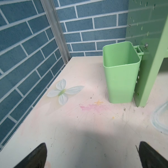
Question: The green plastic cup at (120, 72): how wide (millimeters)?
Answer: 58mm

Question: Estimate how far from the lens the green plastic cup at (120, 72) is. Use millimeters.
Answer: 164mm

